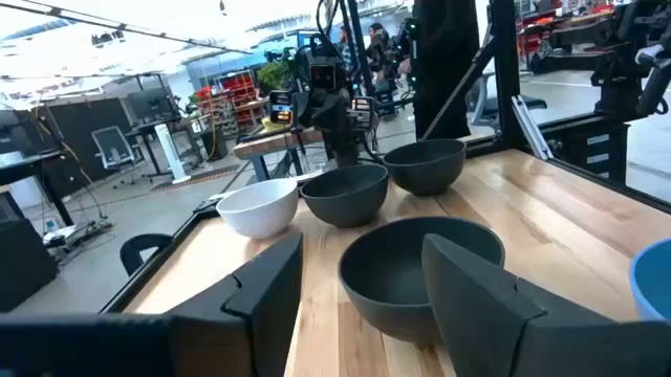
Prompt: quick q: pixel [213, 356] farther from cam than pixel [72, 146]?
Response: no

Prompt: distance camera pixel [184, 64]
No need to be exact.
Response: 4784 mm

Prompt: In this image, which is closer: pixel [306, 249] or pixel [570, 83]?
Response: pixel [306, 249]

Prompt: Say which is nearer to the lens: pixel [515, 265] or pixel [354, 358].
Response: pixel [354, 358]

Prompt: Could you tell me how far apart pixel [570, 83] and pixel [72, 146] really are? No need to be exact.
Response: 6021 mm

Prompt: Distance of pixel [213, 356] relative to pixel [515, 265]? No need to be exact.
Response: 404 mm

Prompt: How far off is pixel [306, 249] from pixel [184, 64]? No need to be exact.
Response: 5113 mm

